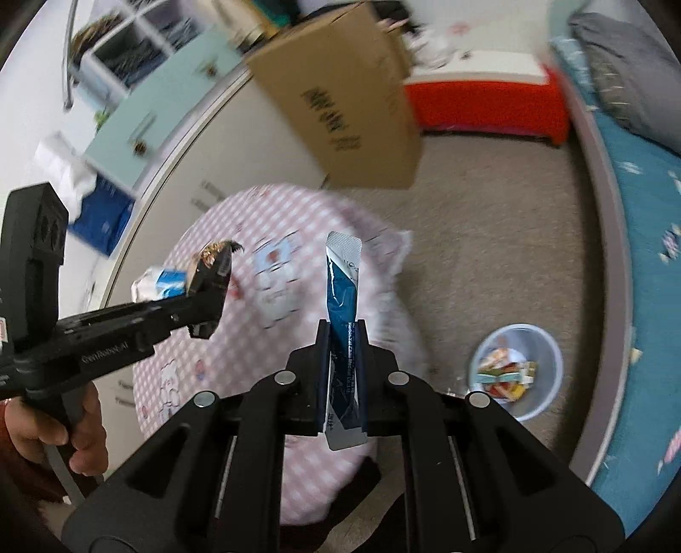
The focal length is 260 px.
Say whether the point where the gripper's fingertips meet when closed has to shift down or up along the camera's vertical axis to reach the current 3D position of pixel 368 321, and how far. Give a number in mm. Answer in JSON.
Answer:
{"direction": "down", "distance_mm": 21}

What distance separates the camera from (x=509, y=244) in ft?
2.874

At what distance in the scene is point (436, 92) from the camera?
0.970 meters

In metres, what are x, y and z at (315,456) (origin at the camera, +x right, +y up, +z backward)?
(-0.027, -0.193, -0.207)

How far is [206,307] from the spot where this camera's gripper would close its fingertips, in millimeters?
95

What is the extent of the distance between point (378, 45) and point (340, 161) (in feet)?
1.931

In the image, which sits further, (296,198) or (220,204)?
(220,204)

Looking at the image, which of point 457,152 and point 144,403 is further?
point 457,152

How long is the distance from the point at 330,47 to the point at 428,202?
0.770m

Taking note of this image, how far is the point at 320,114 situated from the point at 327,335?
3.426ft

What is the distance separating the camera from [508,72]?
0.737 metres

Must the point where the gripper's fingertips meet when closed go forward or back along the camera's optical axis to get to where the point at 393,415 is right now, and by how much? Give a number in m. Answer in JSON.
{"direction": "back", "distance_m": 0.062}

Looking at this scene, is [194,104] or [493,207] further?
[493,207]

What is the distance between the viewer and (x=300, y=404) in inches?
2.79

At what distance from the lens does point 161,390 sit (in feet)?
1.139

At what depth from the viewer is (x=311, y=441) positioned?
8.52 inches

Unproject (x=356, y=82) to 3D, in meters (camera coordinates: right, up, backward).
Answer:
(0.049, 0.614, -0.748)

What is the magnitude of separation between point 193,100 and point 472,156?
127.7 centimetres

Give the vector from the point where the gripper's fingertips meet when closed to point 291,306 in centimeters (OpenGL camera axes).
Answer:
(-6.1, -1.5, -17.0)

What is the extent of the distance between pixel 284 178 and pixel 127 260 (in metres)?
0.754

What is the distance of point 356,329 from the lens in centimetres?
11.3

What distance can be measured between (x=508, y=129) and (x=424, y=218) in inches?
25.75

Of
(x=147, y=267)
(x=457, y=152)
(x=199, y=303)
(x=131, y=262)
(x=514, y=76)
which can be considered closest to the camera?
(x=199, y=303)

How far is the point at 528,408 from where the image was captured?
0.472m

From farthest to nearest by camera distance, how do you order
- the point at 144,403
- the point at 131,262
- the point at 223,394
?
the point at 131,262 > the point at 144,403 > the point at 223,394

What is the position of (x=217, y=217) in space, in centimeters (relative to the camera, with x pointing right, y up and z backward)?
(-24.6, 8.8, -47.2)

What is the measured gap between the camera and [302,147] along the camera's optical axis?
1181 mm
